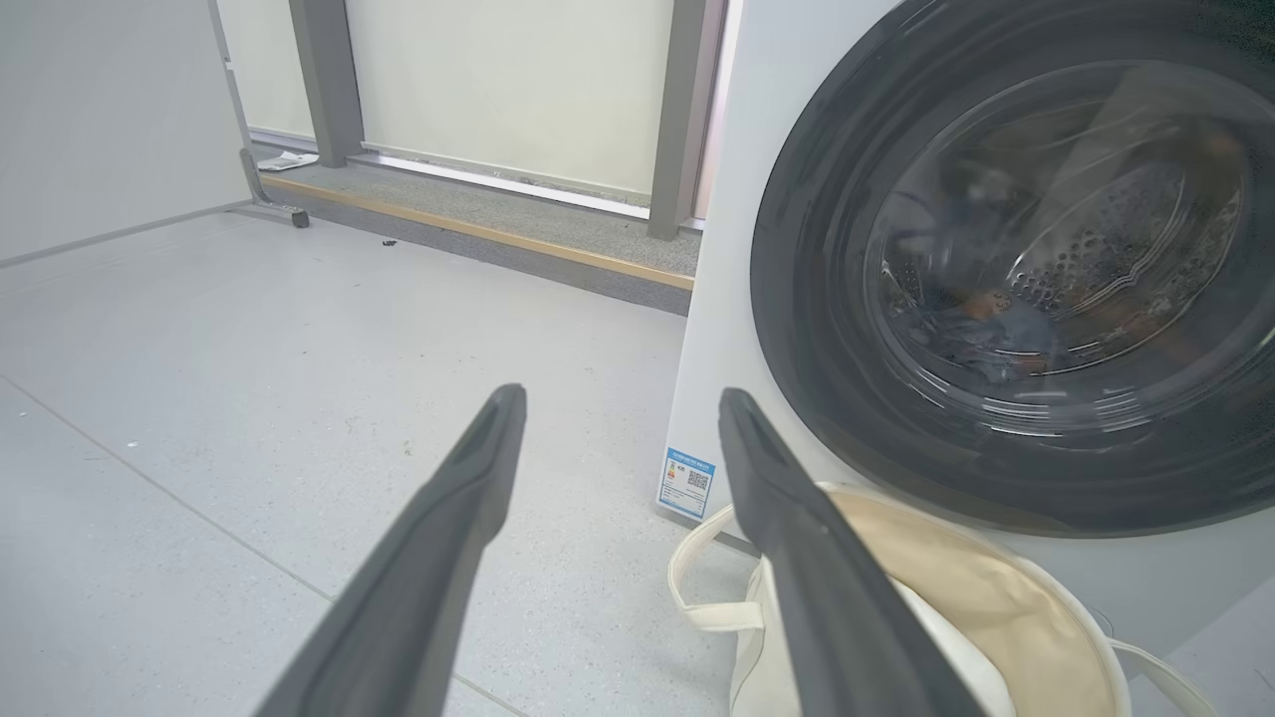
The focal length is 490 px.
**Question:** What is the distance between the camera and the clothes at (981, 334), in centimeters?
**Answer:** 46.8 centimeters

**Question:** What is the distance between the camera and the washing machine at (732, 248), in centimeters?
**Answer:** 45.2 centimeters

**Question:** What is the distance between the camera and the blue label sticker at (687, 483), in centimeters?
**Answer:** 61.2 centimeters

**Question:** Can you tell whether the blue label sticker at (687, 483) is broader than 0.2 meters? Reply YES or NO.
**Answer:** NO

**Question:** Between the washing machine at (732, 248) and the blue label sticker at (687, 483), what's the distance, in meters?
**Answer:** 0.309 meters

